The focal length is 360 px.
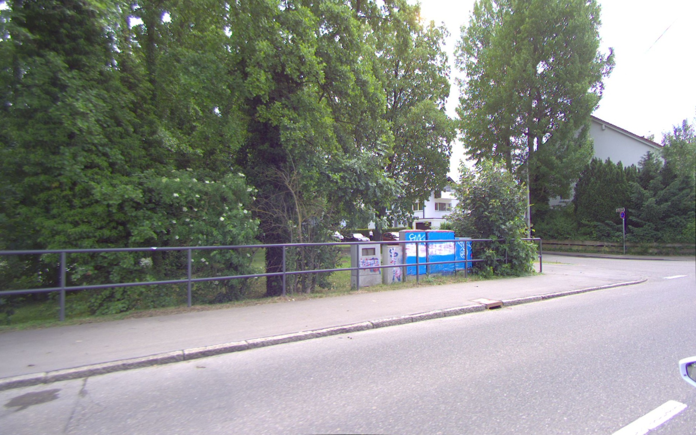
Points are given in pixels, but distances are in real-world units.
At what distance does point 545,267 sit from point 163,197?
12789mm

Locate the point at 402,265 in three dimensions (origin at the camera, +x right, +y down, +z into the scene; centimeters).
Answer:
(147, 123, 1020)

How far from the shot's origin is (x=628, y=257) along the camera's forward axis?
18.5 meters

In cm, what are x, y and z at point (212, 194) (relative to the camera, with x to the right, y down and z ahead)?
(-288, -52, 746)

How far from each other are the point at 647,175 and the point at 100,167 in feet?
92.7

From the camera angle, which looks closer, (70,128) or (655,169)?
(70,128)

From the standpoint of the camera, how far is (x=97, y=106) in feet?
20.5

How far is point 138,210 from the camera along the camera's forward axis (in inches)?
283

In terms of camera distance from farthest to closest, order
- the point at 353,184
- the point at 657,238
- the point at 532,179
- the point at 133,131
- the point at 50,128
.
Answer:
the point at 532,179
the point at 657,238
the point at 353,184
the point at 133,131
the point at 50,128

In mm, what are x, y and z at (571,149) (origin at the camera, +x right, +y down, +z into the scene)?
(16206, -4970, 26219)

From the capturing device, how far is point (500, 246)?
38.3 feet

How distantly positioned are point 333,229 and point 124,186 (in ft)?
15.4

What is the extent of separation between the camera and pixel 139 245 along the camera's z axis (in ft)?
21.1

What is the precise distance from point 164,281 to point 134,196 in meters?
1.83

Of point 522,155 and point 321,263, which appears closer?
point 321,263

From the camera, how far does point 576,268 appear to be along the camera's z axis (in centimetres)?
1290

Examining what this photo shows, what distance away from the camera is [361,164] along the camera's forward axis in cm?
914

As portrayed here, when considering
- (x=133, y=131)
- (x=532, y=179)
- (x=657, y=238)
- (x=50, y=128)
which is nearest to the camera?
(x=50, y=128)

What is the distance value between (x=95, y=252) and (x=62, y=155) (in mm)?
1835

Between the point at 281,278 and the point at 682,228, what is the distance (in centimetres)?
2505

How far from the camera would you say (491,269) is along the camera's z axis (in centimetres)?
1141

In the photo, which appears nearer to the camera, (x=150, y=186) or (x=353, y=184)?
(x=150, y=186)

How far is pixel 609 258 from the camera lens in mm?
18424
